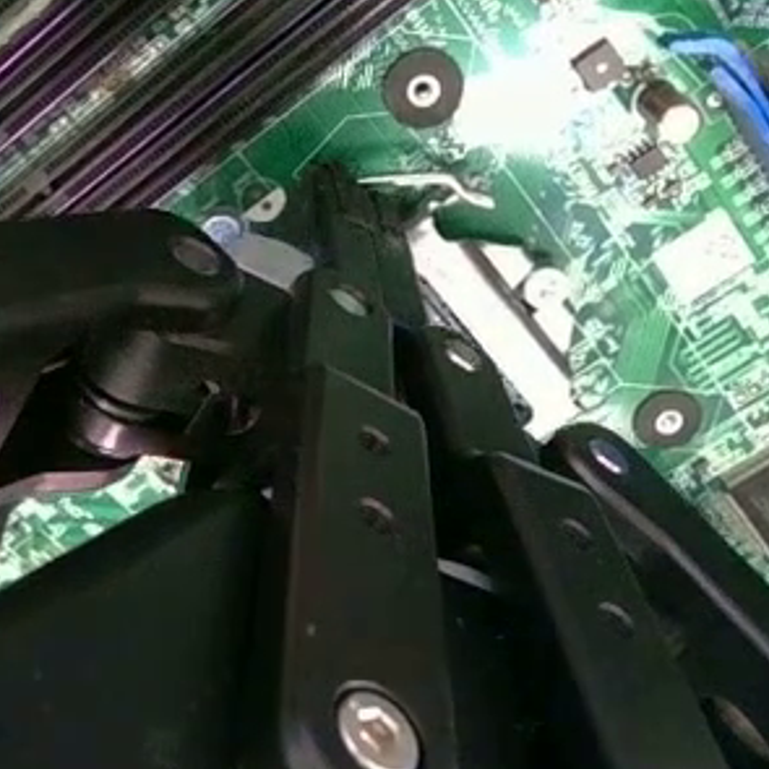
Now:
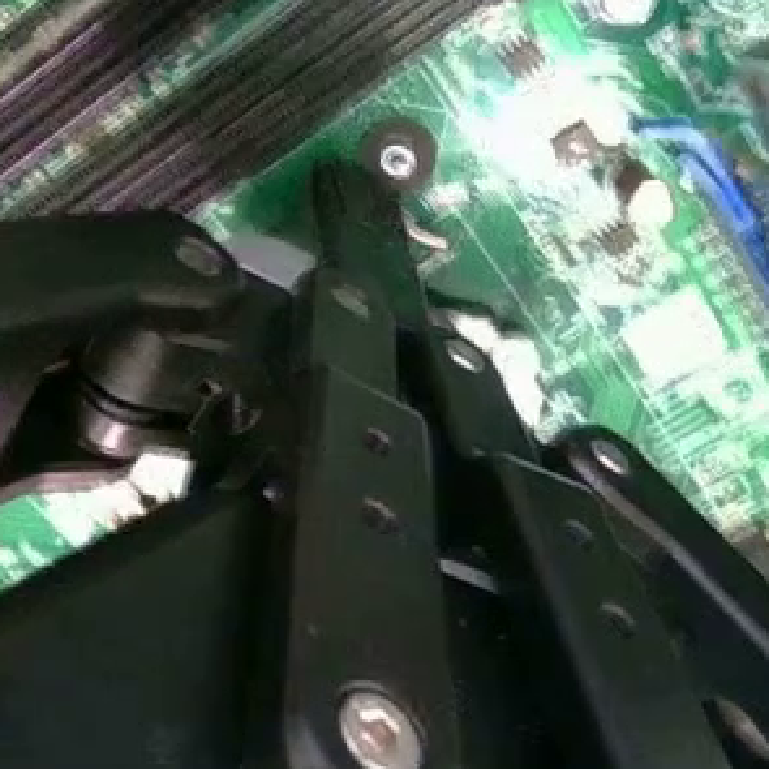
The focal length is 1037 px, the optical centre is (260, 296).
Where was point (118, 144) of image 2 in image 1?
[145, 86]
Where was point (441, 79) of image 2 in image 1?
[466, 6]
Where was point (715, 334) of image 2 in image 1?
[745, 255]
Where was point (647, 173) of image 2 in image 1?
[674, 92]
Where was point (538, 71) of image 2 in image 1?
out of view
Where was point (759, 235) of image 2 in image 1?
out of view
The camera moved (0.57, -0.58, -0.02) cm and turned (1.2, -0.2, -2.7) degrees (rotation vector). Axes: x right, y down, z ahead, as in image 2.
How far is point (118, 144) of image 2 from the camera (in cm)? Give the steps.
Match in image 1: (145, 86)
Lens distortion: small
Corrected for the turn = (145, 86) rotated by (-1.2, 0.2, 2.7) degrees = (159, 104)
Disparity in x = 159 - 118 = 41 px
Pixels from centre = 159 - 260 = -101 px
Depth = (focal length * move right - pixels from centre * move ahead) / disparity = (1037 * 0.57 - (-101) * (-0.02)) / 41 = (591.09 - 2.02) / 41 = 589.07 / 41 = 14.4 cm
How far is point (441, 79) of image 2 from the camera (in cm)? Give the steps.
Match in image 1: (466, 6)
Lens distortion: small
Corrected for the turn = (466, 6) rotated by (-1.2, 0.2, 2.7) degrees = (481, 39)
Disparity in x = 481 - 441 = 40 px
Pixels from centre = 481 - 260 = 221 px
Depth = (focal length * move right - pixels from centre * move ahead) / disparity = (1037 * 0.57 - 221 * (-0.02)) / 40 = (591.09 - (-4.42)) / 40 = 595.51 / 40 = 14.9 cm
